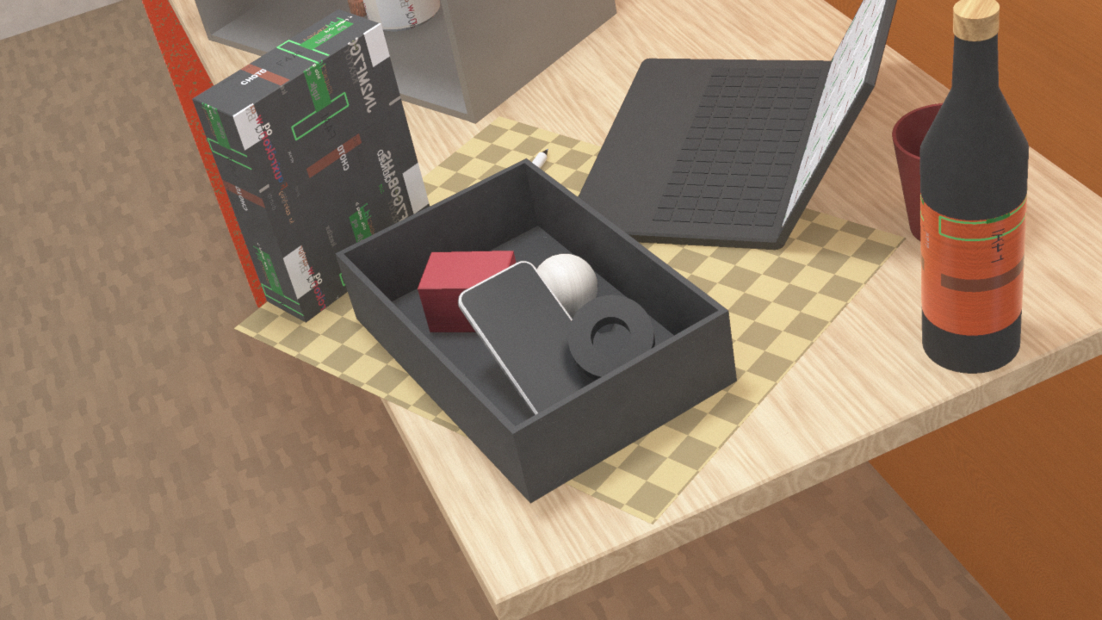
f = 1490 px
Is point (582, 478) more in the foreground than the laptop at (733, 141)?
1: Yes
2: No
1
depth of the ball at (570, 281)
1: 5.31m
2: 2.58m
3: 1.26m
3
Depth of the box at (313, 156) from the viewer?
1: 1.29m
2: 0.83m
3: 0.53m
1
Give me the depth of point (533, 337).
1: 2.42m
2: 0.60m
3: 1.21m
3
